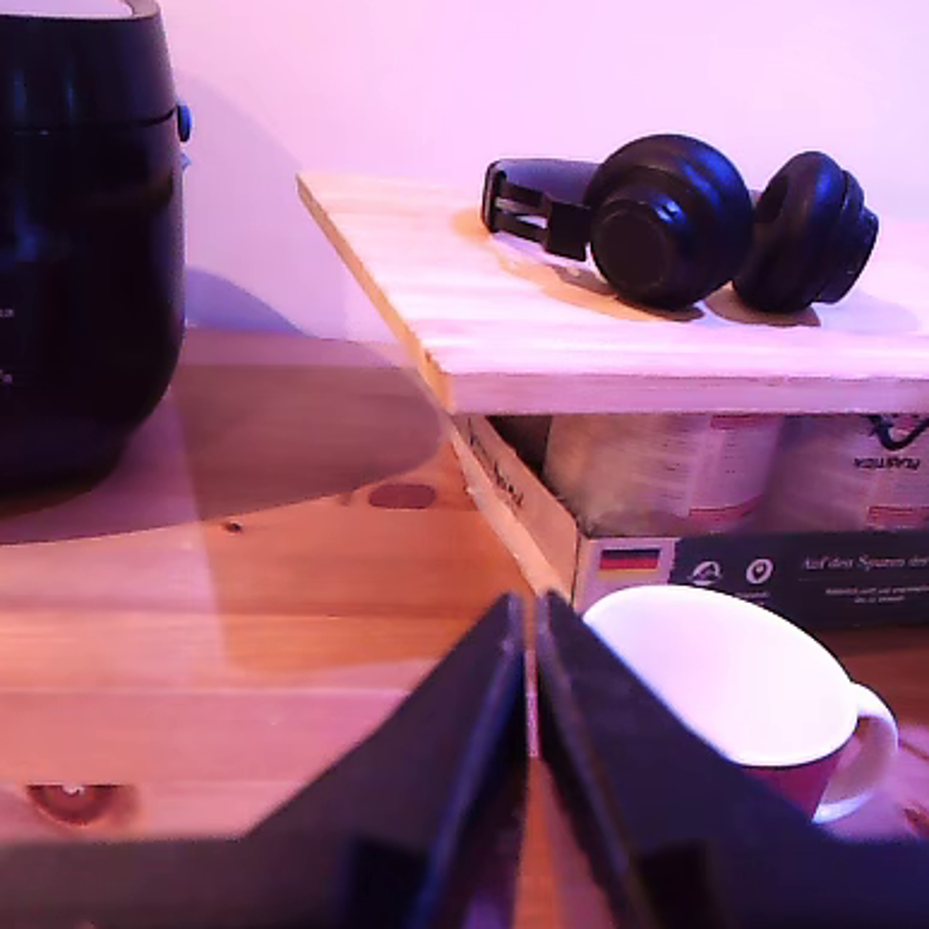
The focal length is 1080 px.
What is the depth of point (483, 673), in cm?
10.7
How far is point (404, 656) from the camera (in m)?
0.447
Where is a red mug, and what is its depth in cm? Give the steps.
Position in the image: (738, 699)
Edges: (611, 593), (843, 747)
Apparent span = √((843 − 611)² + (747 − 593)²) = 278 px
True span ≈ 8.3 cm
Distance from the camera = focal length × true span ÷ apparent span = 1080 × 8.3 ÷ 278 = 32.2 cm
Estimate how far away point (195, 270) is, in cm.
72.5
